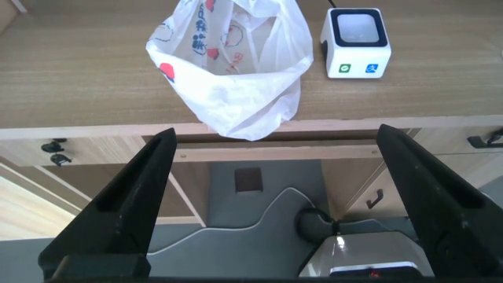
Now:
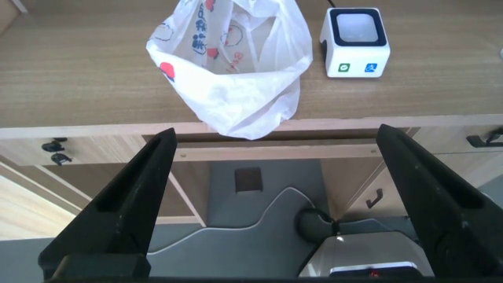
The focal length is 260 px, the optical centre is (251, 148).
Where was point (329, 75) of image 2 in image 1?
[330, 75]
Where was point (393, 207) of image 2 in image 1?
[393, 207]
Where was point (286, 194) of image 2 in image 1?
[286, 194]
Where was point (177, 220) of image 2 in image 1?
[177, 220]
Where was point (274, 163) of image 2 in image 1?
[274, 163]
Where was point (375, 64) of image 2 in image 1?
[376, 65]
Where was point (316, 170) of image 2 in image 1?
[316, 170]
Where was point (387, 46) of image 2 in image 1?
[388, 47]
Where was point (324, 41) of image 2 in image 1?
[324, 41]
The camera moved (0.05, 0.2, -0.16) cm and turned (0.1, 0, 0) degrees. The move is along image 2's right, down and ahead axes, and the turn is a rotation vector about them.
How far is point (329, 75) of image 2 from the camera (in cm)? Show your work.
Match in image 1: (330, 75)
Lens distortion: small
With the camera's turn undone = (330, 75) rotated by (-0.1, 0, 0) degrees = (330, 75)
Disparity in x = 330 − 329 = 1 px, too small to triangulate
Estimated depth ≈ 45.0 cm
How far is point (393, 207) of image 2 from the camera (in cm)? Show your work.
Match in image 1: (393, 207)
Lens distortion: small
With the camera's turn undone = (393, 207) rotated by (-0.1, 0, 0) degrees = (393, 207)
Disparity in x = 393 − 393 = 0 px, too small to triangulate
Estimated depth ≈ 91.0 cm
